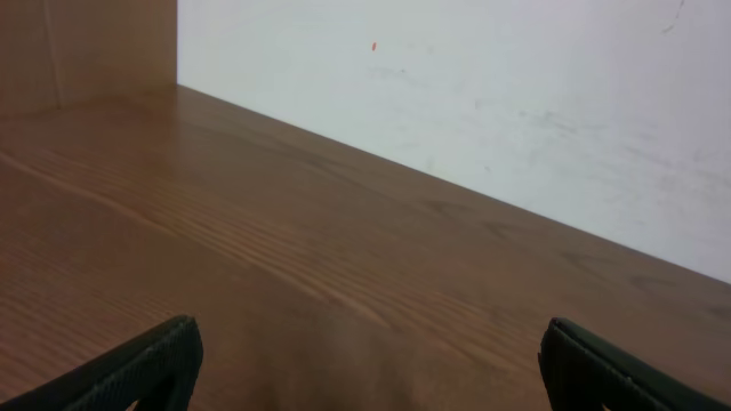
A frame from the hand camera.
From the camera's point of view, how much farther is the spot at (370, 106) than the spot at (266, 361)? Answer in inches. No need to be exact. Tell me briefly. Answer: by 13 in
From the camera's point of view, how much farther is the spot at (138, 57) than the spot at (233, 214)? Answer in inches. No need to be exact. Tell me briefly. Answer: by 7 in
From the camera's point of view, how much farther is the spot at (284, 122) than the spot at (27, 365)? Answer in inches. No need to be exact. Tell me briefly. Answer: by 17 in
What's the distance from my viewpoint to the spot at (38, 163)? Answer in inches. No need to be exact. Tell me briefly. Answer: Roughly 16 in.
Judging from the image, how far is the spot at (27, 365) from the spot at (38, 163)? Answer in inches. No need to be exact. Tell me briefly. Answer: Estimated: 10 in.
